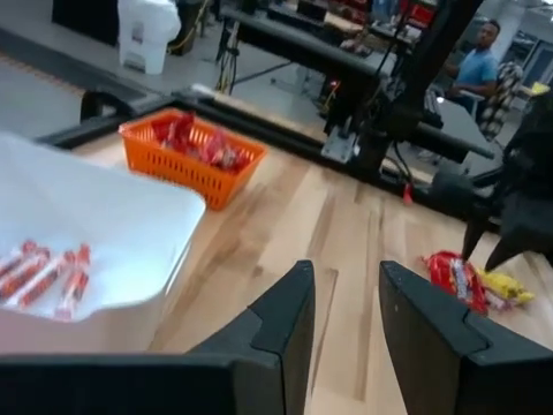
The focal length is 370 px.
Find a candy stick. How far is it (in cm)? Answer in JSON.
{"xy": [5, 264], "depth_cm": 27.9}
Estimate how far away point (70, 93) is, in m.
2.600
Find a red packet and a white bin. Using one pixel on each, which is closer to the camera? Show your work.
Red packet: pixel (453, 274), depth: about 48.1 cm
White bin: pixel (143, 55), depth: about 335.7 cm
Compare the depths: 48.1 < 335.7
Closer: red packet
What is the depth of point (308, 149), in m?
0.680
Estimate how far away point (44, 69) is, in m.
2.782
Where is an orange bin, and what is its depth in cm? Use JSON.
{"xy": [153, 160], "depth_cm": 43.7}
